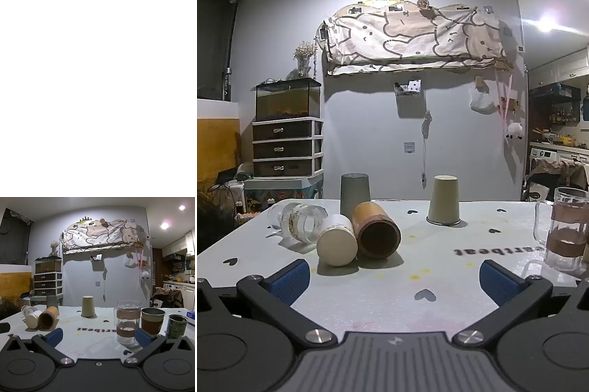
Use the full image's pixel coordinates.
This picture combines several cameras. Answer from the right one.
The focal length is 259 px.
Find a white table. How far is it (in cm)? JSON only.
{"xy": [388, 298], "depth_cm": 32.0}
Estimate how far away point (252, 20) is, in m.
1.131
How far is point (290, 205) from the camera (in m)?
0.476
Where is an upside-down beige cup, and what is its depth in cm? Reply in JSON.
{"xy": [443, 199], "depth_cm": 58.0}
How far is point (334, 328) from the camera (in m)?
0.261
